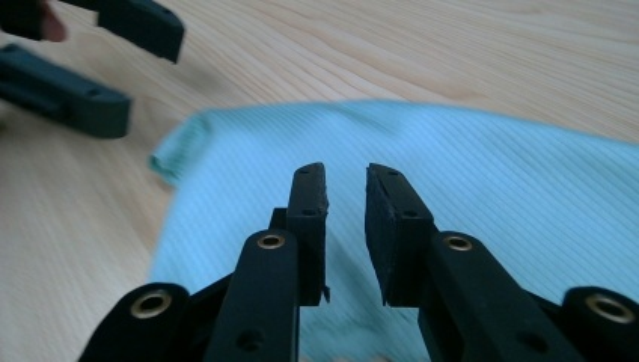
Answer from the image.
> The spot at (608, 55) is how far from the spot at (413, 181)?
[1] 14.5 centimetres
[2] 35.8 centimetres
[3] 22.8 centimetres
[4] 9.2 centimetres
[1] 14.5 centimetres
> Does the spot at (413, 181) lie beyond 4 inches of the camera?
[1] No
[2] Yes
[2] Yes
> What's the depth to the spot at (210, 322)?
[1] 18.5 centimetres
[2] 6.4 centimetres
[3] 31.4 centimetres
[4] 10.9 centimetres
[2] 6.4 centimetres
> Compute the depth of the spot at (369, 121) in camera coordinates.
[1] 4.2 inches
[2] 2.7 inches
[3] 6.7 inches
[3] 6.7 inches
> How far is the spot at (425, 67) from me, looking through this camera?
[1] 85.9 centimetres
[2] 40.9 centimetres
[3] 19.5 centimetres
[3] 19.5 centimetres
